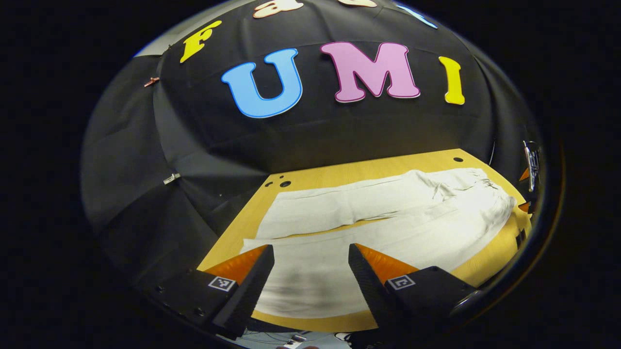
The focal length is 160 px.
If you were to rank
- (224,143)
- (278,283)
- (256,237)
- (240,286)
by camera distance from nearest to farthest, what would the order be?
1. (240,286)
2. (278,283)
3. (256,237)
4. (224,143)

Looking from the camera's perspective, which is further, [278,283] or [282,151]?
[282,151]

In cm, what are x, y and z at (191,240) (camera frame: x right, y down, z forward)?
(-54.8, 33.1, 50.5)

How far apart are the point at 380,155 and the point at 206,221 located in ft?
2.934

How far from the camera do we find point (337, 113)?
1.574 feet

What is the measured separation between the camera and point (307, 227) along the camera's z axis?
0.374m

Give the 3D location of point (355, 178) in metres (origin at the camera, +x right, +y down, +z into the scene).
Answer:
(0.152, 0.006, 0.507)

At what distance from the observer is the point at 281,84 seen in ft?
1.383

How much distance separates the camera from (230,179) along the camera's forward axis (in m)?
0.693

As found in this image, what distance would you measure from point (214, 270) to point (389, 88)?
0.615 meters

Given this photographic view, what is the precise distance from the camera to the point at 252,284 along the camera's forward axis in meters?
0.074

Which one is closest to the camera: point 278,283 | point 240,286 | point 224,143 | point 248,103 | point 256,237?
point 240,286

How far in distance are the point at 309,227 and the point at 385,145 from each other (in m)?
0.437

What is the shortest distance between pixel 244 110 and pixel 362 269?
23.47 inches

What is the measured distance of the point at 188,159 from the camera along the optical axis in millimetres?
574

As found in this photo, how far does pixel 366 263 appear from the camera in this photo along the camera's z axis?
98 mm

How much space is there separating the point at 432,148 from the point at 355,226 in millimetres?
525

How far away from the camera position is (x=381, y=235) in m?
0.286

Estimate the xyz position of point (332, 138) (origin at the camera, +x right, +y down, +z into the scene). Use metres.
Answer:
(0.079, -0.160, 0.544)

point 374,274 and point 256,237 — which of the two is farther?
point 256,237

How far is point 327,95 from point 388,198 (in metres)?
0.406

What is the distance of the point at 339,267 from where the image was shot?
0.249m

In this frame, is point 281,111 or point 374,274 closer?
point 374,274
